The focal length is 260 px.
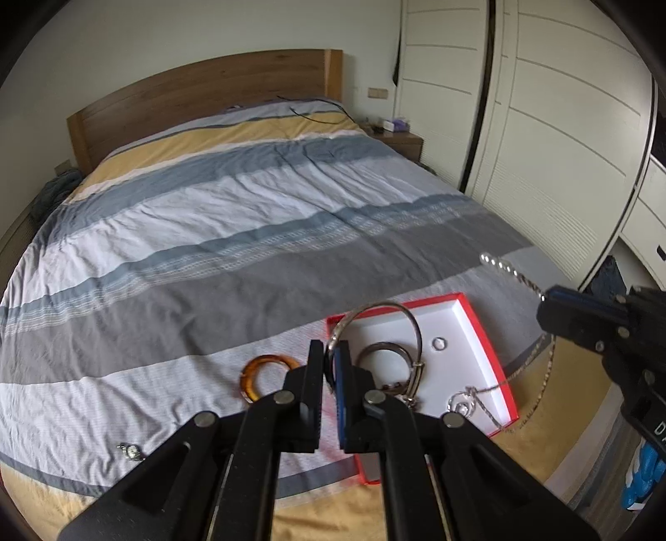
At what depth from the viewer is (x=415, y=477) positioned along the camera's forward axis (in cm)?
4.4

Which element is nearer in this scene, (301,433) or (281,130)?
(301,433)

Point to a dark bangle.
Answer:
[381,350]

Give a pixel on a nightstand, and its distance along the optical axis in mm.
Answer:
(400, 140), 1448 mm

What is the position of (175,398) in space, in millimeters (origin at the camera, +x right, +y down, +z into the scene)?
(-198, 151, 259)

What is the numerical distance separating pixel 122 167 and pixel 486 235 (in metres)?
1.454

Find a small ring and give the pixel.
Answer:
(438, 343)

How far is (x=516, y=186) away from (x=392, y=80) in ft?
4.027

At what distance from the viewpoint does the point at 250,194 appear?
2.021ft

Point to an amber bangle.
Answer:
(254, 366)

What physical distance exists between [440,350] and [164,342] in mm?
391

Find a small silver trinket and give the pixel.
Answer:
[131,452]

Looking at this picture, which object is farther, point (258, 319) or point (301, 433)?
point (258, 319)

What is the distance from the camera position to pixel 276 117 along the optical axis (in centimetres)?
108.7

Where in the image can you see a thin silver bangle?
[410, 323]

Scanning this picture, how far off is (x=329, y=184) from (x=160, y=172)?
70.7 cm

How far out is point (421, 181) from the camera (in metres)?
0.700

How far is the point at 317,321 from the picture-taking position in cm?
34.9

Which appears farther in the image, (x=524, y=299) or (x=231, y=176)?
(x=231, y=176)

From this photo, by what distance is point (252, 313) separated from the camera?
1.167 ft

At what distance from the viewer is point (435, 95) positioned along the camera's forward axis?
1217mm

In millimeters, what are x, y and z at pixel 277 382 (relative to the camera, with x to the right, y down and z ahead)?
(-65, 126, 294)

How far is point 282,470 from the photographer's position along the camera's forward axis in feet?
0.711
